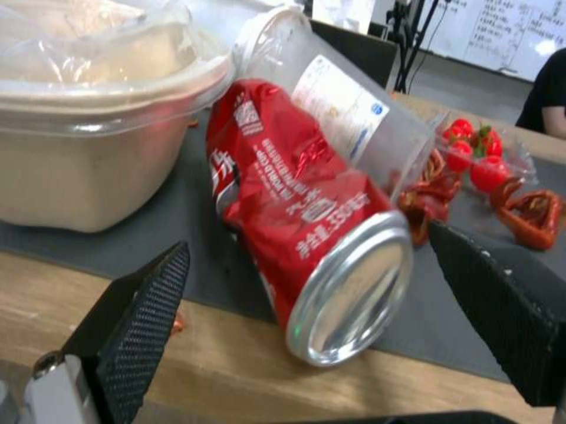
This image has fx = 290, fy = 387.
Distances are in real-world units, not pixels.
measured distance pixel (446,88) to pixel (539,345) = 119.5 inches.
depth order pixel (446,88) vs pixel (36,344) - farther = Pixel (446,88).
3D distance between pixel (36,344) and pixel (144,146) = 2.9 inches.
nearer to lens (pixel (475,243) / pixel (539,345)) = Pixel (539,345).
